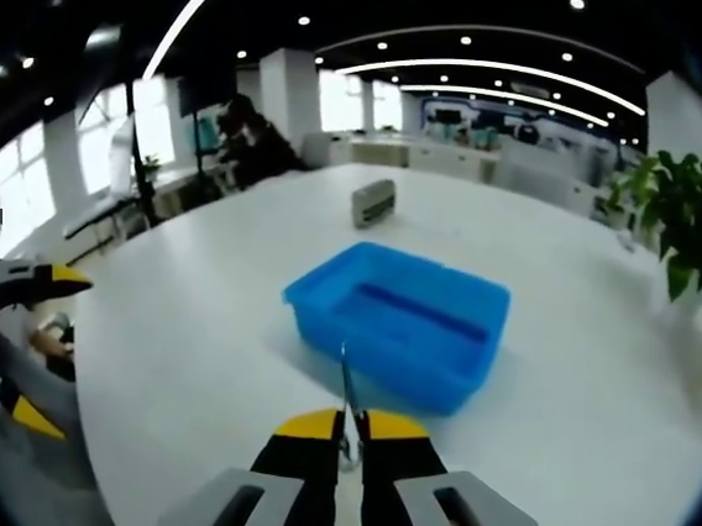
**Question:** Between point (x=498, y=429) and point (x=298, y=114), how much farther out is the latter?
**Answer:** Roughly 120.3 inches.

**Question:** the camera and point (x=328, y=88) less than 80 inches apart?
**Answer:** Nope.

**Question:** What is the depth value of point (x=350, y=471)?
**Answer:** Roughly 5.1 inches.

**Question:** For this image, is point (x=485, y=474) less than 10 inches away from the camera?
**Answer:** Yep.

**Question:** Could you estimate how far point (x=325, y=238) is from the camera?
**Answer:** Roughly 17.0 inches.

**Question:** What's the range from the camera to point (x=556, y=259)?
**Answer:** Roughly 14.3 inches.

